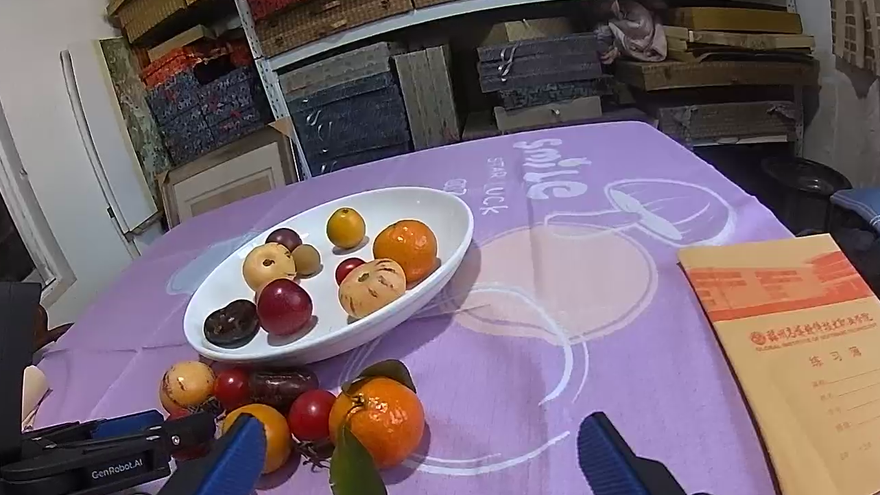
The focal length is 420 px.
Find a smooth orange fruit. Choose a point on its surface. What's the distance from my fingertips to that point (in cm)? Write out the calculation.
Where the fingertips would meet: pixel (424, 421), depth ≈ 12.9 cm
Smooth orange fruit: pixel (383, 415), depth ≈ 18.5 cm
Forward = object depth - fingertip depth = 18.5 - 12.9 = 5.6 cm
Right of the fingertips ≈ -1.8 cm
Down from the fingertips ≈ 1.3 cm
Total distance = sqrt(forward^2 + right^2 + down^2) = sqrt(5.6^2 + (-1.8)^2 + 1.3^2) = 6.0 cm
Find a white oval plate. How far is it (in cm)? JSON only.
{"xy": [440, 211], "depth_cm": 37.4}
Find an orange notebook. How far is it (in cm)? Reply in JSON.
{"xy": [768, 303], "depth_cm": 20.2}
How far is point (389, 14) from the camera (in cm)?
107.8
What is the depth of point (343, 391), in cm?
19.6
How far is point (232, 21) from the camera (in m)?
1.50
